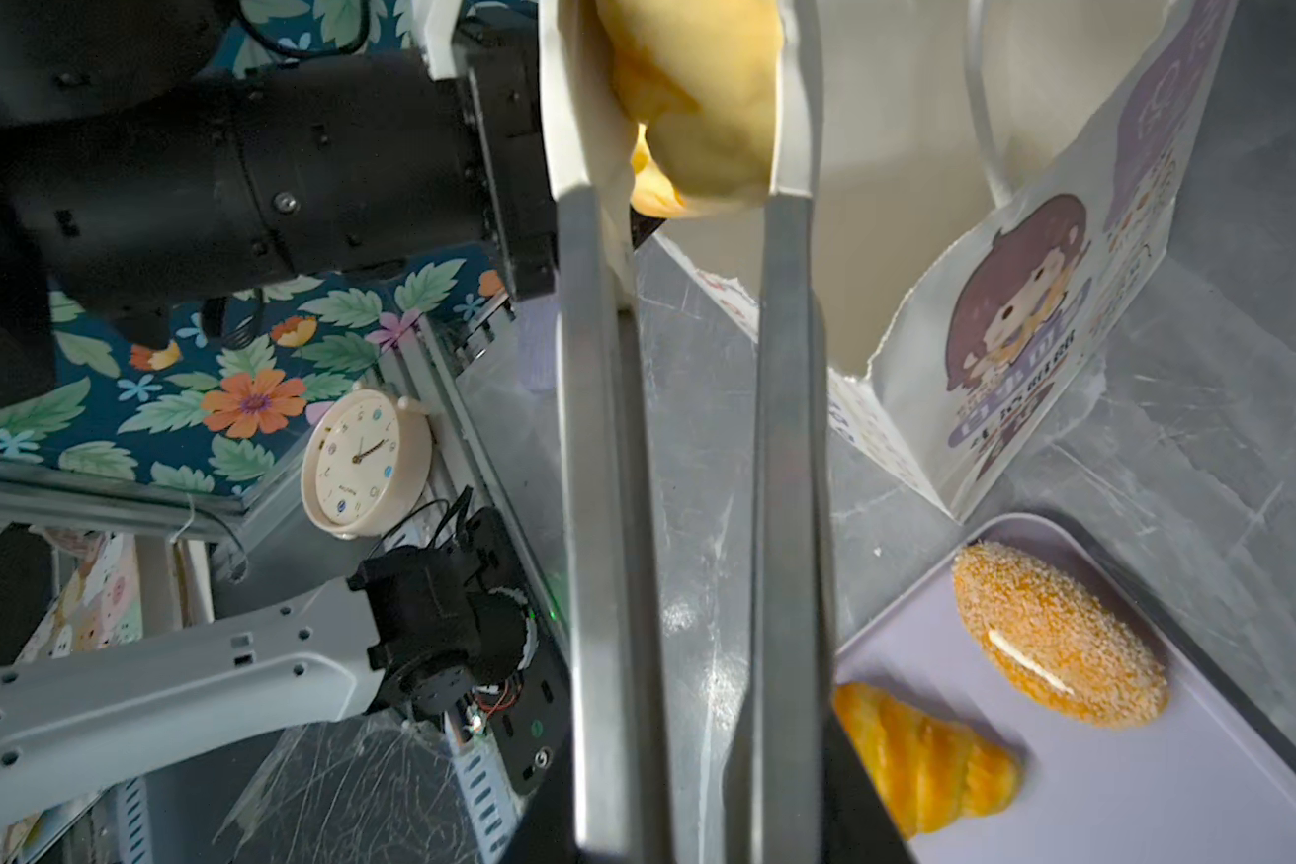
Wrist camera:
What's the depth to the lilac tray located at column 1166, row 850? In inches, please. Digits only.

13.4

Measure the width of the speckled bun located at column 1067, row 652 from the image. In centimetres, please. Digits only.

5.9

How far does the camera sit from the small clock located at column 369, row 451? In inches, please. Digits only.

24.0

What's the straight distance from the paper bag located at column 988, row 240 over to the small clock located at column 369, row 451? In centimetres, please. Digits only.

57.6

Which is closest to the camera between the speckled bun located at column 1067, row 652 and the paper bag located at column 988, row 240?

paper bag

